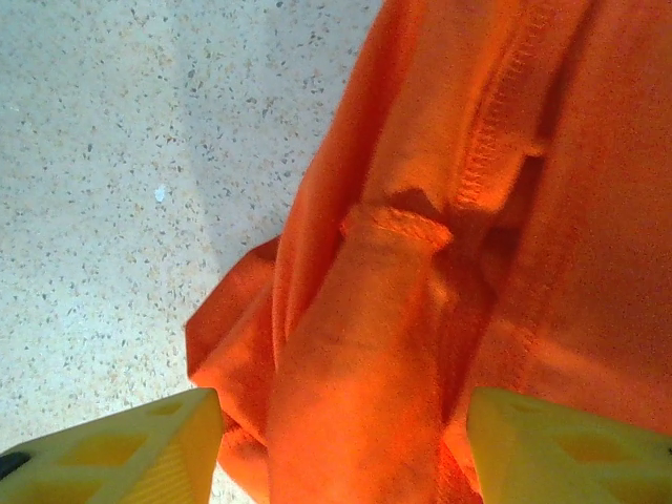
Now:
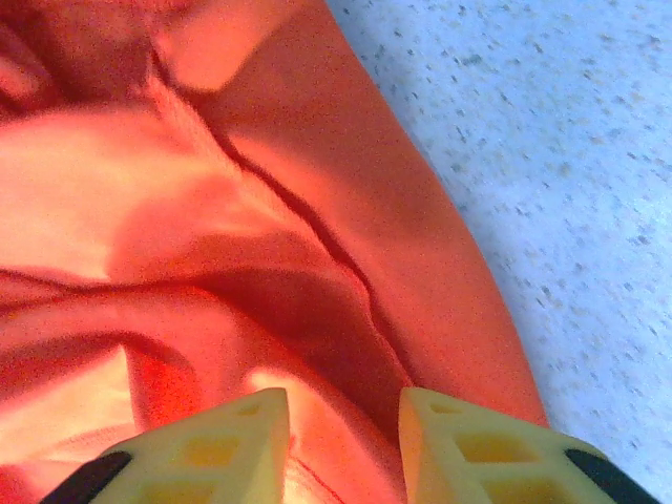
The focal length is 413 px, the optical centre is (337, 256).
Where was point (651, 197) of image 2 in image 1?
out of view
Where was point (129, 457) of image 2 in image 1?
on the gripper
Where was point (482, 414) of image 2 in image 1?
on the gripper
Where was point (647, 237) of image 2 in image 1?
out of view
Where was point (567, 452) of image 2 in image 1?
on the gripper
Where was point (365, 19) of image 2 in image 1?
out of view
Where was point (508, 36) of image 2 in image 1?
out of view
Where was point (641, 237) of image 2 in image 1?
out of view
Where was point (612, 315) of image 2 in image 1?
out of view
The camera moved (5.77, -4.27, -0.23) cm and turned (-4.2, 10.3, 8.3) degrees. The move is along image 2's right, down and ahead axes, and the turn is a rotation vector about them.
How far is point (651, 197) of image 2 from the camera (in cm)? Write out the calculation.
Match in image 1: out of view, so can't triangulate
Depth by eye ≈ 16.7 cm
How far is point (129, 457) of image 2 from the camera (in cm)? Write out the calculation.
Match in image 1: it moves with the camera, so can't triangulate
Depth by eye ≈ 6.3 cm
